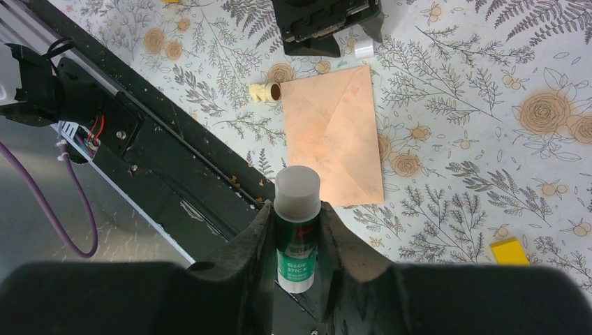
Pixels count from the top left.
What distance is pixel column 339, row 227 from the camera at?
0.106 m.
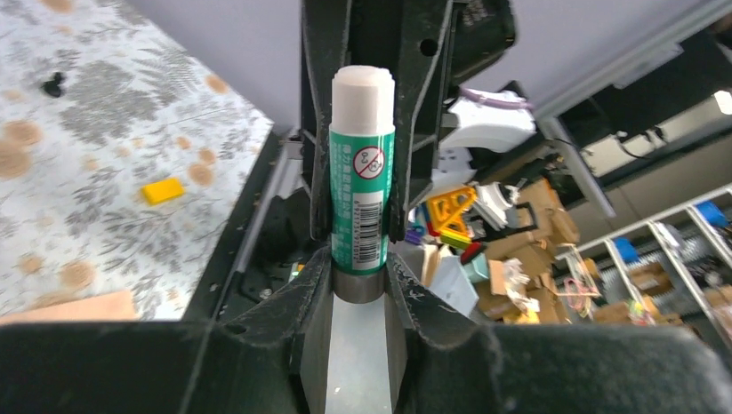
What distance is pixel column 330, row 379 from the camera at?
0.552 m.
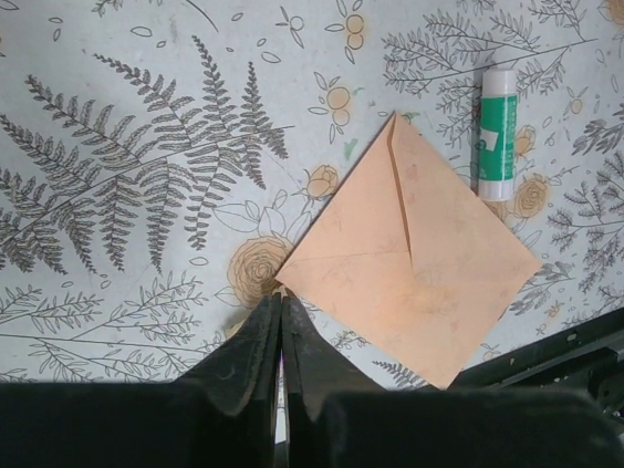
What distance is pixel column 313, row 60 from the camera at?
0.239 m.
